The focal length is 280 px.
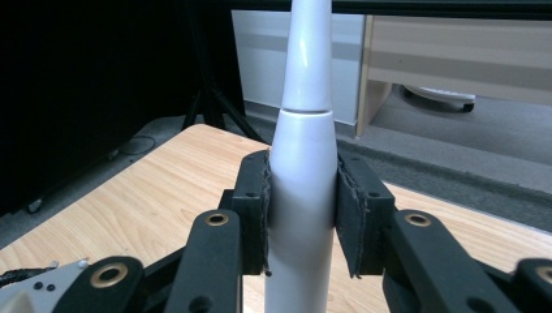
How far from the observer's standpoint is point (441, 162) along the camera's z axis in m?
1.26

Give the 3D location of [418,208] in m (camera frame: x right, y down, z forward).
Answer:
(0.182, 0.066, 0.359)

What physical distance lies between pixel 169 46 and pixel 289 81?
1637 millimetres

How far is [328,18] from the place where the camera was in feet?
0.27

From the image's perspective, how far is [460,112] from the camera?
156.3 centimetres

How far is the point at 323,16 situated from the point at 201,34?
1256 mm

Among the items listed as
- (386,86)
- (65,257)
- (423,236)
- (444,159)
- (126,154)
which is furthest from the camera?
(386,86)

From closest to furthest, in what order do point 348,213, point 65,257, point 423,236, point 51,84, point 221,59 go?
point 423,236, point 348,213, point 65,257, point 51,84, point 221,59

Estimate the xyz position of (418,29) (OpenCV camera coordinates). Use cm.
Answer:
(54.8, -48.6, 107.8)

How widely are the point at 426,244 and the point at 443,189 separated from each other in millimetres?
1269

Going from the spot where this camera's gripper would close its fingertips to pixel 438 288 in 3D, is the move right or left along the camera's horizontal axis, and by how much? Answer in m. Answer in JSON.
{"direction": "right", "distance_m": 0.020}

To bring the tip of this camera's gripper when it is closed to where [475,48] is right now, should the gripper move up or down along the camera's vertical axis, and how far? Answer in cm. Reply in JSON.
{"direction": "up", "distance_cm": 39.3}

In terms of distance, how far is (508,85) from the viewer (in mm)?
1021

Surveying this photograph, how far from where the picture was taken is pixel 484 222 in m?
0.33

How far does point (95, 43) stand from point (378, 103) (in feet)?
4.64

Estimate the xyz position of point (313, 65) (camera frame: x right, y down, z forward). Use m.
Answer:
(0.011, -0.026, 0.081)

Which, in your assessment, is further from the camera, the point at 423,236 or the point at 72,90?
the point at 72,90

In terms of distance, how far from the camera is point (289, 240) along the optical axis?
9.2 cm

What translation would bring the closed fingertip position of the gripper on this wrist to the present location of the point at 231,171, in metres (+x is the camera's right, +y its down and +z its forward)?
(-0.079, 0.018, 0.336)

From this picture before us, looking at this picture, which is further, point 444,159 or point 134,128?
point 134,128

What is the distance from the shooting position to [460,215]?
345 mm

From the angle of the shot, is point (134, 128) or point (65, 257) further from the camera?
point (134, 128)

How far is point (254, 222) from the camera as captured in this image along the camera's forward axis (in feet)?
0.24

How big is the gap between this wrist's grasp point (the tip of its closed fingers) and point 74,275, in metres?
0.19

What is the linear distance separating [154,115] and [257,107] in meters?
0.59

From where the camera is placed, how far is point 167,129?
1.68 m

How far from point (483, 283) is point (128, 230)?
404mm
